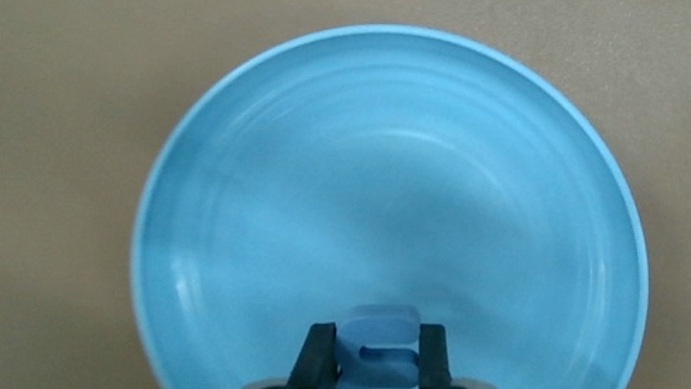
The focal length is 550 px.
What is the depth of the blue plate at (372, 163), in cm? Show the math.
Actual size ≈ 18.9 cm
Edge pixels: (138, 219), (641, 225)
Size in the image = √((641 - 138)² + (225 - 219)²) = 503 px
Distance = focal length × actual size / size in the image = 550 × 18.9 / 503 = 20.7 cm
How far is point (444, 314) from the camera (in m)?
0.224
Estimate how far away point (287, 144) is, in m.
0.221
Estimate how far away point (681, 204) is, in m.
0.218
